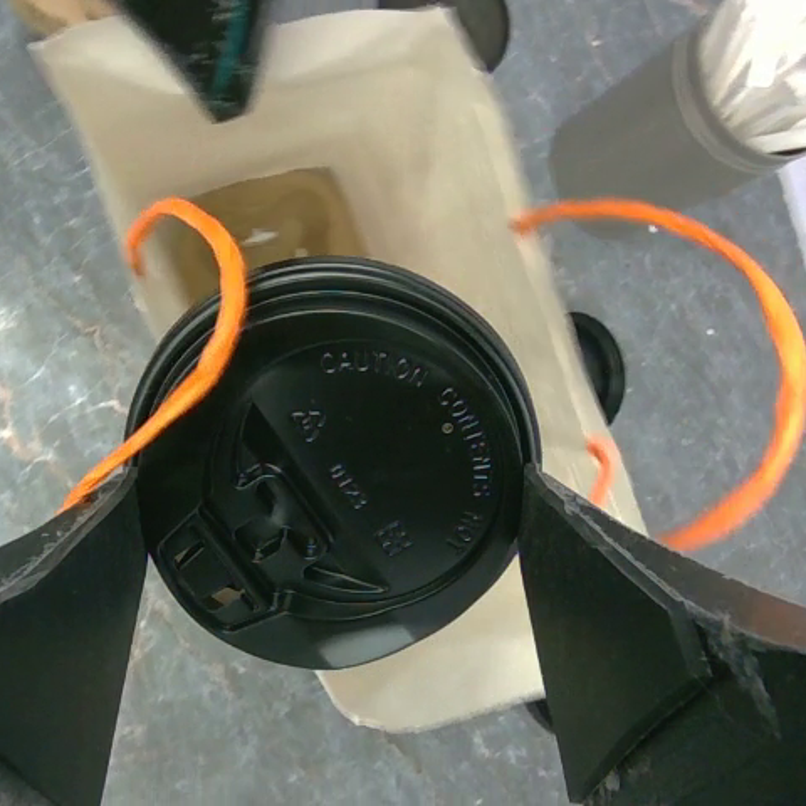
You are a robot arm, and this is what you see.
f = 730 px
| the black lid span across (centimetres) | 6.8 |
